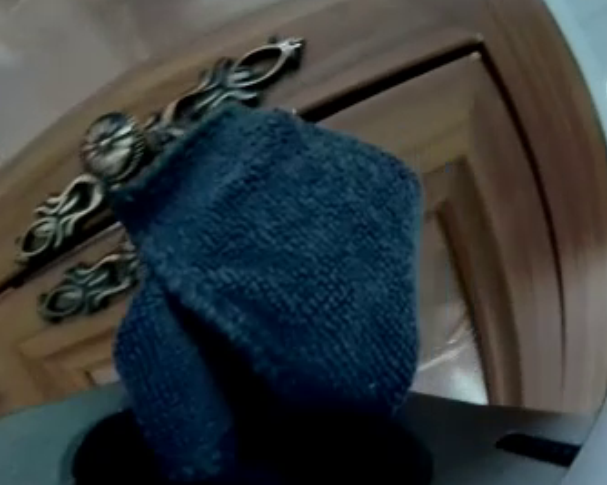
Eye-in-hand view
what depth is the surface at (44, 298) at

Roughly 86 mm.

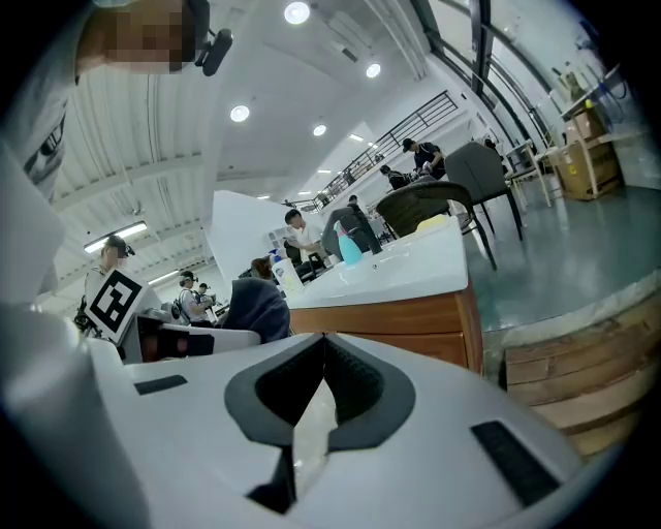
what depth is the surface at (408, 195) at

Roughly 642 mm.

